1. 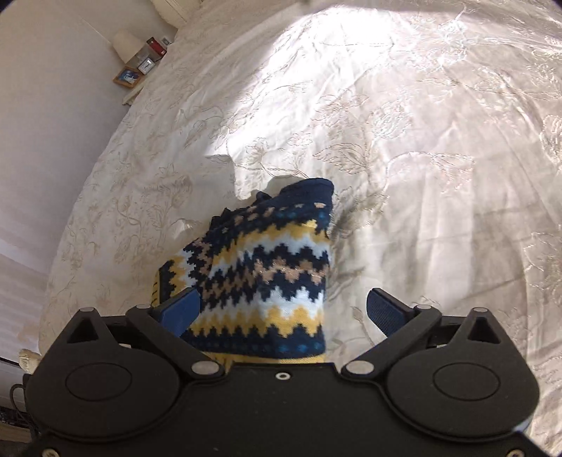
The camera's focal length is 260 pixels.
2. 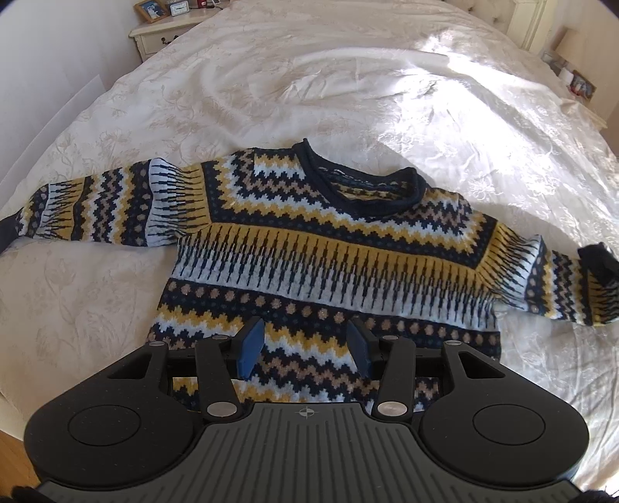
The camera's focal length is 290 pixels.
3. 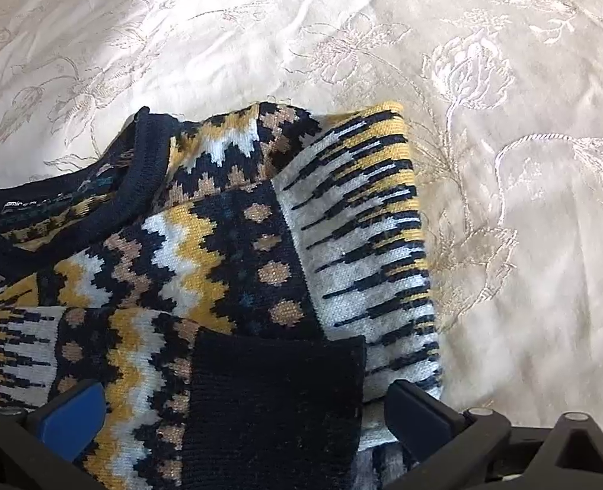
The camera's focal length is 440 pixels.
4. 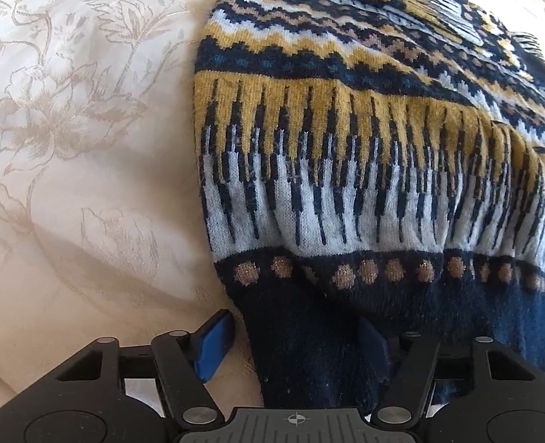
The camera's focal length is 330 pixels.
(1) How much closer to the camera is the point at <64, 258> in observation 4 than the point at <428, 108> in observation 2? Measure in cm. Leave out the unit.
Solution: 37.1
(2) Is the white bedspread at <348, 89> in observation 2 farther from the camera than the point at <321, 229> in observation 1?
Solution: Yep
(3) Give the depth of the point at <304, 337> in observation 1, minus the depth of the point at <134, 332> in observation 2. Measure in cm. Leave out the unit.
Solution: -10.0
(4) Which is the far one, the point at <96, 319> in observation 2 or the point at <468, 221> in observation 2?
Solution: point at <468, 221> in observation 2
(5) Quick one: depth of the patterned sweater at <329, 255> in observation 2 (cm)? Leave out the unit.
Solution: 33.9
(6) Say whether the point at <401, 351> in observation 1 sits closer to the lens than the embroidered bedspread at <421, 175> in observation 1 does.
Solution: Yep
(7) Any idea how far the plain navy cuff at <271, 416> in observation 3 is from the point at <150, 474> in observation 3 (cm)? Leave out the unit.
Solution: 5.7
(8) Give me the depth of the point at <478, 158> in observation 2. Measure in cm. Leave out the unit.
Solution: 43.6
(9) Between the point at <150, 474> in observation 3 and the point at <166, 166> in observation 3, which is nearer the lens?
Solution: point at <150, 474> in observation 3
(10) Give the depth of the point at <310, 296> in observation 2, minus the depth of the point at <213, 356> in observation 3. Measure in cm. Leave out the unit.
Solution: 14.4
